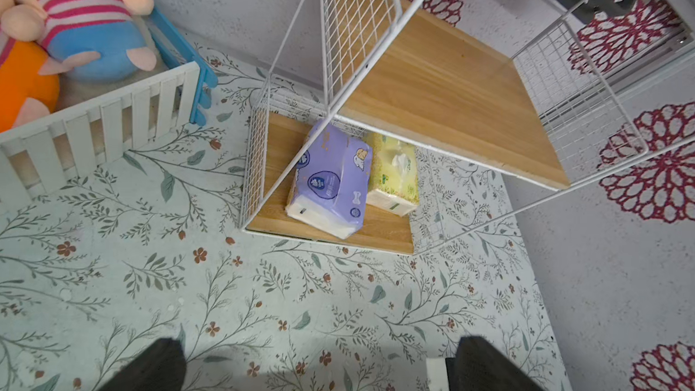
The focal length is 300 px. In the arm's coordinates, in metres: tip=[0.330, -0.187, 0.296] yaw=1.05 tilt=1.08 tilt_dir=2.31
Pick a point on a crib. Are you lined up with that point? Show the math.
Crib: at (85, 135)
Spot straight below the gripper: (191, 366)
Gap right in the picture ≈ -0.143 m
Gap up in the picture ≈ 0.182 m
Picture right, in the arm's axes = (cos(yaw), sin(yaw)) = (cos(1.05), sin(1.05)) = (0.498, 0.867)
Picture up, in the arm's axes = (-sin(yaw), cos(yaw)) = (-0.867, 0.498)
Move = gap right × picture right + gap up × picture up = -0.143 × (0.498, 0.867) + 0.182 × (-0.867, 0.498) = (-0.229, -0.033) m
Goal = tip + move = (0.330, -0.187) + (-0.229, -0.033) = (0.101, -0.220) m
Length of the move = √((-0.229)² + (-0.033)²) = 0.231 m
Lined up (within 0.02 m)? 0.231 ≥ 0.02, so no
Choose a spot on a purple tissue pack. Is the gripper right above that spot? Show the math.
Purple tissue pack: at (332, 169)
Spot straight below the gripper: (191, 366)
Gap right in the picture ≈ 0.131 m
Gap up in the picture ≈ 0.226 m
Picture right, in the arm's axes = (cos(yaw), sin(yaw)) = (cos(1.05), sin(1.05)) = (0.498, 0.867)
Picture up, in the arm's axes = (-sin(yaw), cos(yaw)) = (-0.867, 0.498)
Move = gap right × picture right + gap up × picture up = 0.131 × (0.498, 0.867) + 0.226 × (-0.867, 0.498) = (-0.131, 0.226) m
Goal = tip + move = (0.330, -0.187) + (-0.131, 0.226) = (0.199, 0.039) m
Length of the move = √((-0.131)² + 0.226²) = 0.261 m
Lined up (within 0.02 m)? 0.261 ≥ 0.02, so no
